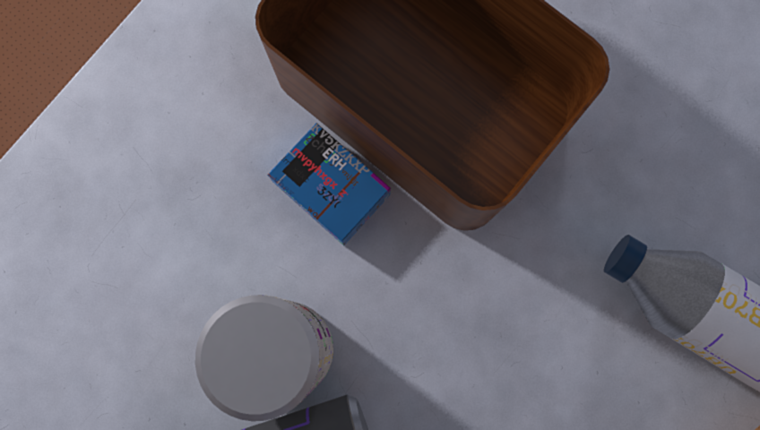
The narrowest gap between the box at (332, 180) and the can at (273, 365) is 4.9 cm.
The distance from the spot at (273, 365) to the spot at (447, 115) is 23.5 cm.
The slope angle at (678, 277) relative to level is 30°.
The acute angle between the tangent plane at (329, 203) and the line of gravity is 90°.
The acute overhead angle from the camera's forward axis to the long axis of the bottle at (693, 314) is 58°.
